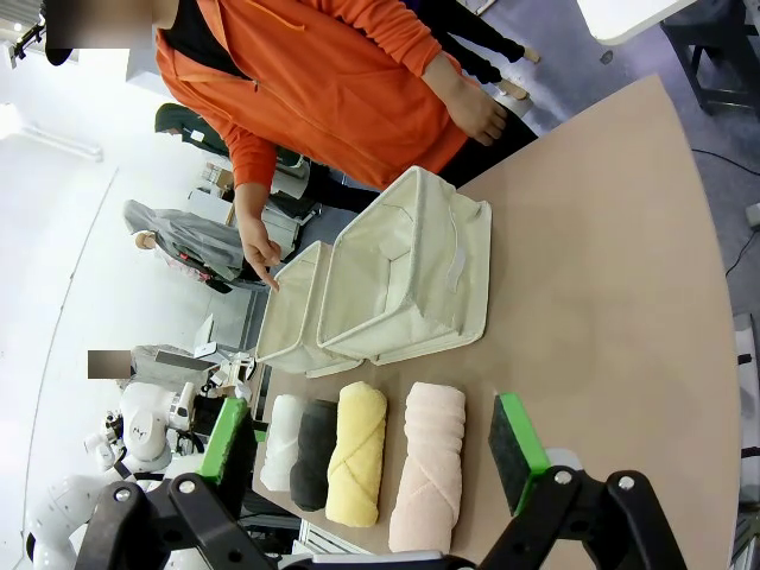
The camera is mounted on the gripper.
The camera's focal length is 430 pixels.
Operator: Relative to the white towel at column 289, row 406, which way is the pale pink towel at column 425, row 513 in the photo: right or left?
Robot: right
Operator: For the pale pink towel at column 425, row 513 to reach the white towel at column 289, row 406, which depth direction relative to the camera is needed: farther or closer?
Robot: farther
Operator: Along the camera's depth axis, is the yellow towel at column 354, row 472 closer or farther than the white towel at column 289, row 406?
Robot: closer
Operator: With fingers that open to 6 centimetres, is the yellow towel at column 354, row 472 too wide for the gripper to close around it? Reply YES or NO.
Robot: YES
Operator: Imagine the robot picked up the pale pink towel at column 425, row 513 and placed it at the dark grey towel at column 317, row 432. Would it have moved the object closer to the camera or farther from the camera?
Robot: farther
